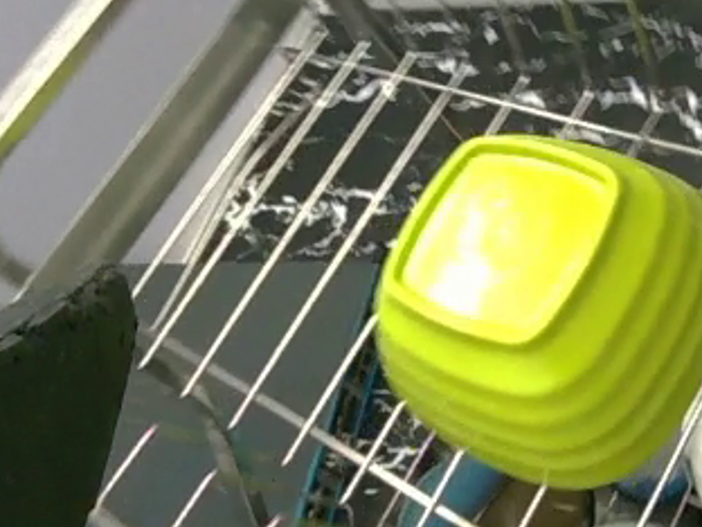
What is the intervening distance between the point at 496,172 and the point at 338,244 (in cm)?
56.8

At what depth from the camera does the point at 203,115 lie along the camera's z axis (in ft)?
1.400

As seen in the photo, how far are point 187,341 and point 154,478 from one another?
0.372 ft

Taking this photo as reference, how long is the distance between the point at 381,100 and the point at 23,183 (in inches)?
12.51

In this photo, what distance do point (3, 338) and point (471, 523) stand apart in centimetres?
41.8

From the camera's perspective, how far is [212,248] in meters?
0.929

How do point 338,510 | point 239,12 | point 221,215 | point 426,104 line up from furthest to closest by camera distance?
point 221,215, point 426,104, point 338,510, point 239,12

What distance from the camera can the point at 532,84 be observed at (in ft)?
2.702

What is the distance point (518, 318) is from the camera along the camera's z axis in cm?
25.5

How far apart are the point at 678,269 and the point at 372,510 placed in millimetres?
474

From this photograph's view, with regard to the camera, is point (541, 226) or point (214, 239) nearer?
point (541, 226)

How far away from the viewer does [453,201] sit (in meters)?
0.284

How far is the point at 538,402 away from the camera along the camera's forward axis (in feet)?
0.856

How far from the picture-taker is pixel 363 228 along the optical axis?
829 mm

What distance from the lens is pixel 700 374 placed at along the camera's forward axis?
27.4 centimetres

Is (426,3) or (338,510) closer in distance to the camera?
(338,510)

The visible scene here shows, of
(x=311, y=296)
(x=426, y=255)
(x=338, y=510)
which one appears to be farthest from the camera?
(x=311, y=296)

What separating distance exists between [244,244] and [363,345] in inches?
8.86

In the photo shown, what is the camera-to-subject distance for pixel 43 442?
12.1 cm

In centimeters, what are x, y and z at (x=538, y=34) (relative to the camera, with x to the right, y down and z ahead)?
(16.9, -20.4, 84.9)

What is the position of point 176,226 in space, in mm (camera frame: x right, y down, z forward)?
(-165, -37, 954)

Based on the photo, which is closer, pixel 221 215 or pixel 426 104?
pixel 426 104

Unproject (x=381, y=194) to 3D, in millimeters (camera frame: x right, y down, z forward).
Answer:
(27, -59, 829)
